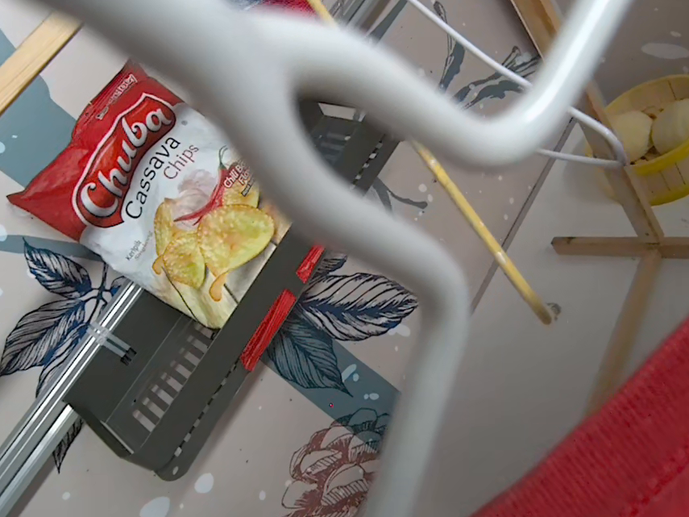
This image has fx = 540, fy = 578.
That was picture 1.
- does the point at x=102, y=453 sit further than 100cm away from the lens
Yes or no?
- No.
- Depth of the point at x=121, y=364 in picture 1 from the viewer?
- 52.7cm.
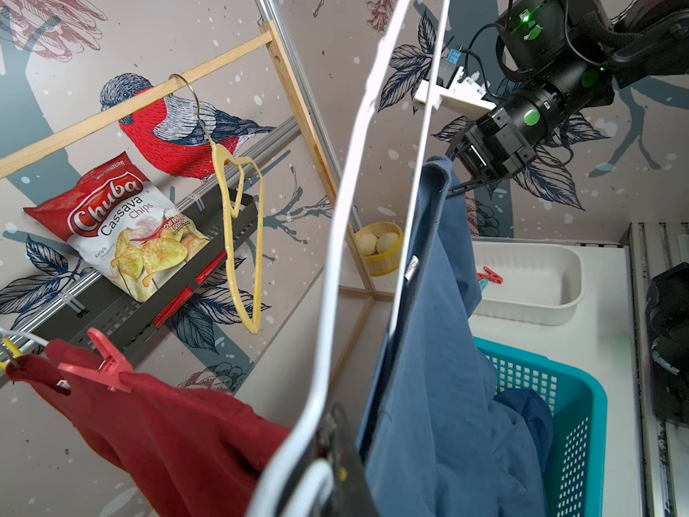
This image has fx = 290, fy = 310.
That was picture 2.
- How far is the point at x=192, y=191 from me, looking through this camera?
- 60.5cm.
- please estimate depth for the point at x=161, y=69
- 56.7cm.
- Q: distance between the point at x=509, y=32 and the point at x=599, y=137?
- 45.6cm.
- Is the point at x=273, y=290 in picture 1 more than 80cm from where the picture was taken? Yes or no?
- No.
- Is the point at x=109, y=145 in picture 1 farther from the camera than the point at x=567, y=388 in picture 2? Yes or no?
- Yes.
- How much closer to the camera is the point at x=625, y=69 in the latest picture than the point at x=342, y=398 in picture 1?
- 47.2cm.
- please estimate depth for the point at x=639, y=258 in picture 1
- 68.6cm.
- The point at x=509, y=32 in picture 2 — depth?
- 31.3cm.
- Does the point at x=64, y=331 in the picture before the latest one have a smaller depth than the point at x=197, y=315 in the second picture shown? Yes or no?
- Yes.
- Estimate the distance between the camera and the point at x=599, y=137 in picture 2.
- 62.4cm.
